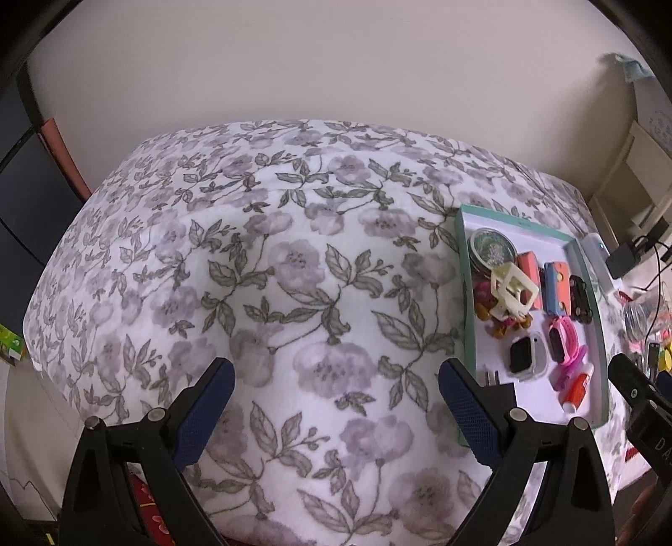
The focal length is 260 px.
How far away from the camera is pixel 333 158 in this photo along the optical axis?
394 millimetres

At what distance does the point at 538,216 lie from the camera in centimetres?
33.8

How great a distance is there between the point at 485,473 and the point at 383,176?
1.369 feet

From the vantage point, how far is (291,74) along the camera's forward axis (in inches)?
16.20

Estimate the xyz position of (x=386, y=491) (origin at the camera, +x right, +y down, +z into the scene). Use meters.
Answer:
(0.047, 0.185, 0.179)

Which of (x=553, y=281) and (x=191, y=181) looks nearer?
(x=553, y=281)

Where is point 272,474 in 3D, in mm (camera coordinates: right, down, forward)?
(-58, 172, 190)

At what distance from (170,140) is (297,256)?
599 mm

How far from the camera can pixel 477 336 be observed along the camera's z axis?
24.6 cm

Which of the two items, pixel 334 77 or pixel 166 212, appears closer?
pixel 166 212

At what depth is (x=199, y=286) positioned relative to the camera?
0.954ft

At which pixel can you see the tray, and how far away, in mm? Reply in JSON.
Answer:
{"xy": [470, 318], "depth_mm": 235}

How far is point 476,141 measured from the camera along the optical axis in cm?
43.6

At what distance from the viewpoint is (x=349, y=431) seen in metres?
0.21

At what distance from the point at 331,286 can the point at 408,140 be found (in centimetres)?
35.0

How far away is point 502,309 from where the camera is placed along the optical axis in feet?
0.71

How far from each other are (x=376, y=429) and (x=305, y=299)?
0.15m

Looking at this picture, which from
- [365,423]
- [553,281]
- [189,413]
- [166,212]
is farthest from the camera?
[166,212]
